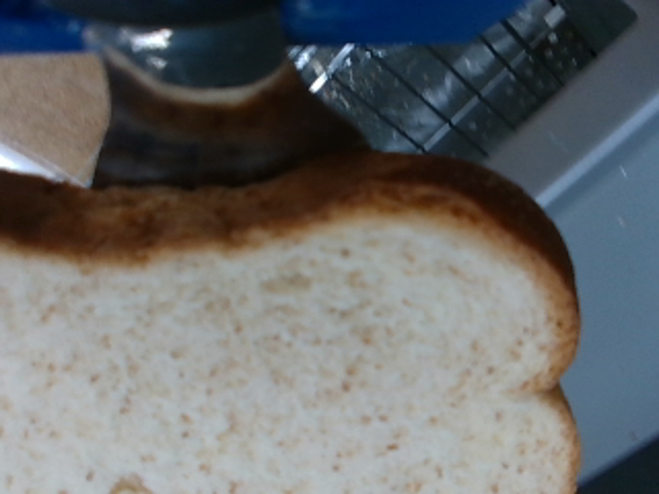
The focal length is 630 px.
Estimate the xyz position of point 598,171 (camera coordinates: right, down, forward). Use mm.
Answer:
(76, -21, 187)

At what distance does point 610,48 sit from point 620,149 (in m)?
0.03

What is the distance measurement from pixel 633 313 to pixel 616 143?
0.08 meters

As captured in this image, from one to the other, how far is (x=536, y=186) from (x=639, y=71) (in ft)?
0.14

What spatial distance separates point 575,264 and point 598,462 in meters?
0.15

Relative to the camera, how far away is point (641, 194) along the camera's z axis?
0.20m

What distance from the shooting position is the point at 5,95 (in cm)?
38.0

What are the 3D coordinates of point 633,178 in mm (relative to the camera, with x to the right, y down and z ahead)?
(88, -20, 190)

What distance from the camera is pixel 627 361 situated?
255 millimetres

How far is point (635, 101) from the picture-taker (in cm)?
17.9

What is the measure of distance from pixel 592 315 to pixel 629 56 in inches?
3.70

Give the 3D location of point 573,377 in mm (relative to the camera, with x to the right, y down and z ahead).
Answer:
(94, 54, 255)

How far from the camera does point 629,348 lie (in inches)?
9.83

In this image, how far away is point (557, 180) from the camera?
191mm

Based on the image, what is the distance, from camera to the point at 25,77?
1.232 ft

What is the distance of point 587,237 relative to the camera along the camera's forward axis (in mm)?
202

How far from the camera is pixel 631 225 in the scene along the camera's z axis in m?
0.20

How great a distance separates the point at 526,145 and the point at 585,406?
0.14 meters
